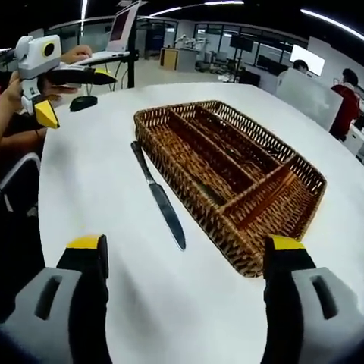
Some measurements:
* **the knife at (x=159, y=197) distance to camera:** 23.1 cm
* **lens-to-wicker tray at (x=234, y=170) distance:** 23.5 cm
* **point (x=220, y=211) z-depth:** 16.7 cm
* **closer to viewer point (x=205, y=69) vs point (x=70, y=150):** point (x=70, y=150)
